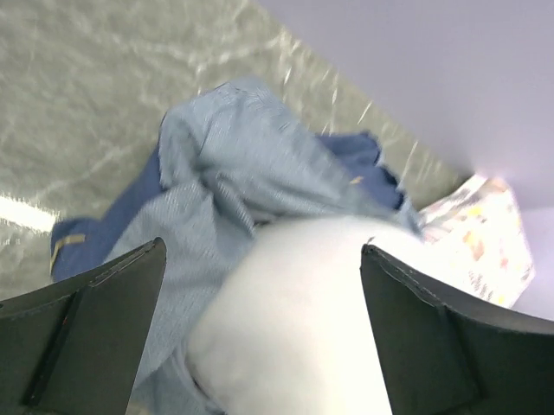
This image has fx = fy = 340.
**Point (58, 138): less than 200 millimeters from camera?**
No

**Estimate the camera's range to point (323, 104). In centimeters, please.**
55.6 centimeters

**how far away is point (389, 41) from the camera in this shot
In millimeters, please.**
508 millimeters

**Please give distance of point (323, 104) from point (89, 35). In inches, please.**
13.4 inches

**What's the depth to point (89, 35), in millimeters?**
359 millimeters

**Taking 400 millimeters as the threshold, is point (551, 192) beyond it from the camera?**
Yes

